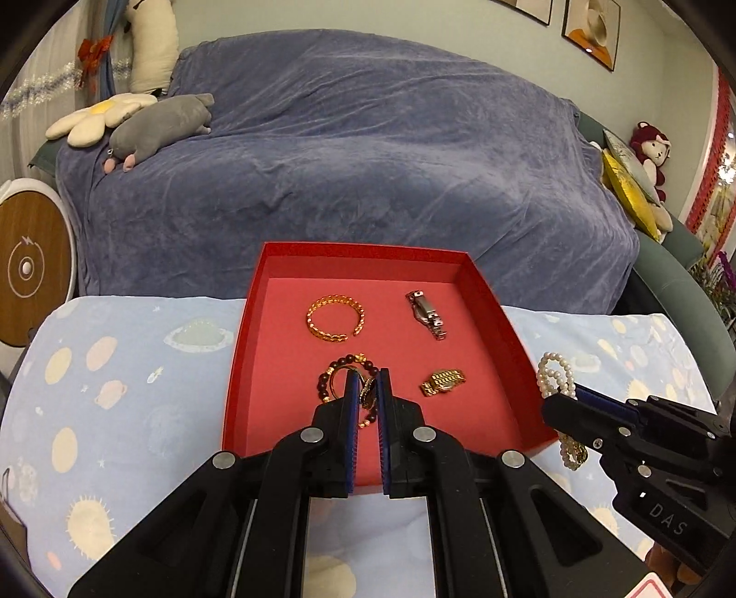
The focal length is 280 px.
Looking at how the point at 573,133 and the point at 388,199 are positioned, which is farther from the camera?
the point at 573,133

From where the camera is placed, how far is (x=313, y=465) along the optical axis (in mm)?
73

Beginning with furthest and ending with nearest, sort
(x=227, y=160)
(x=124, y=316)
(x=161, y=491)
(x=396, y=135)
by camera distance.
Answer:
(x=396, y=135) > (x=227, y=160) > (x=124, y=316) > (x=161, y=491)

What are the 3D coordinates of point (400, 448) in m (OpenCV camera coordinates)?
(0.009, 0.041, 0.076)

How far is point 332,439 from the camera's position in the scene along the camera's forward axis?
0.267 ft

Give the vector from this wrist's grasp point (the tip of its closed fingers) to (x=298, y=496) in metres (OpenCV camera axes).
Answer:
(-0.017, 0.010, -0.074)

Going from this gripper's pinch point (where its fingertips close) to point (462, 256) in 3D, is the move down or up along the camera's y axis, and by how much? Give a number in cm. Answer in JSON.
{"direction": "up", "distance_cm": 10.0}

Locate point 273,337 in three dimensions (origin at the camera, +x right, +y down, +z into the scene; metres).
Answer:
(-0.092, 0.027, 0.260)

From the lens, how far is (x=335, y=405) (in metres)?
0.097

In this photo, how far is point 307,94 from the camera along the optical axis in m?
0.807

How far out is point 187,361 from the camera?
224mm

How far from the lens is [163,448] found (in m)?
0.163

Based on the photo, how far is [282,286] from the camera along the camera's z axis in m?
0.310

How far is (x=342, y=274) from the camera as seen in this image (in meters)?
0.328

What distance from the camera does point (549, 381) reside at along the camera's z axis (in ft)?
0.426

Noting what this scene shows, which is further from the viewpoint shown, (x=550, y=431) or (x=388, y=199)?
(x=388, y=199)

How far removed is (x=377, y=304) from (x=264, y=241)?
0.505 metres

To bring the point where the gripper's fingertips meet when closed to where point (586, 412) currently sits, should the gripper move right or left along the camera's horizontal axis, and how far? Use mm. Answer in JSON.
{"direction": "right", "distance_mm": 101}

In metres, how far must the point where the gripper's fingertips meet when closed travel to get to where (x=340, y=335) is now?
0.141

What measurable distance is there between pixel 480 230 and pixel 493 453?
2.120 feet

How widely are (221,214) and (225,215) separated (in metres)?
0.012

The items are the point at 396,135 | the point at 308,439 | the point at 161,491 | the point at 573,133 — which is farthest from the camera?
the point at 573,133

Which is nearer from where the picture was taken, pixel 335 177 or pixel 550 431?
pixel 550 431

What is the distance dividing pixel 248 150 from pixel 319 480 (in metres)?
0.843

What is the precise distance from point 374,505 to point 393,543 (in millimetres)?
33

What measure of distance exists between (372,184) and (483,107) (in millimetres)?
749

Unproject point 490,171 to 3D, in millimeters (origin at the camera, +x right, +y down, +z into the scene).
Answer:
(392, -446, 789)
